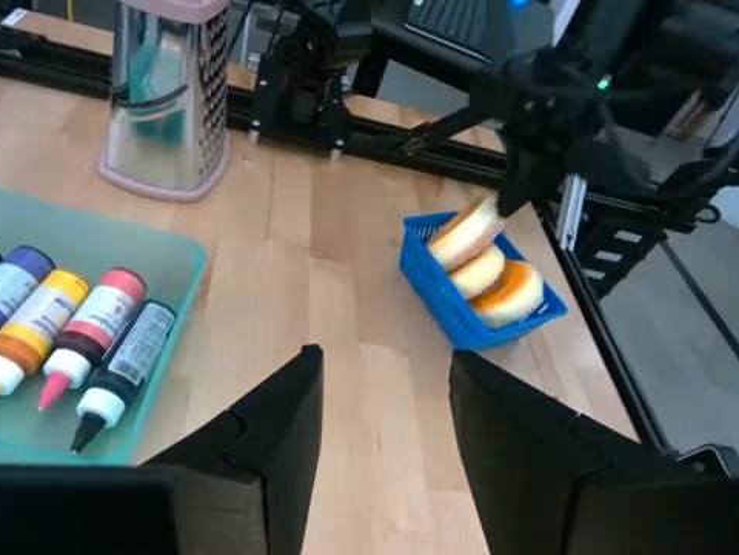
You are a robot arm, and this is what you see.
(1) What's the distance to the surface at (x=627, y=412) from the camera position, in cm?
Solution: roughly 51.7 cm
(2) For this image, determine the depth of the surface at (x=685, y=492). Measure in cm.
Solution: roughly 4.5 cm
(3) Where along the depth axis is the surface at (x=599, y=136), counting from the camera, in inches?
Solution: roughly 15.1 in
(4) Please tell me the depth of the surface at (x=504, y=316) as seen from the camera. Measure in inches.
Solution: roughly 18.7 in
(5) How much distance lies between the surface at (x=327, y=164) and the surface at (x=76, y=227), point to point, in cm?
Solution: roughly 33.7 cm
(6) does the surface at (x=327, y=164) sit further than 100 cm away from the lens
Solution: no
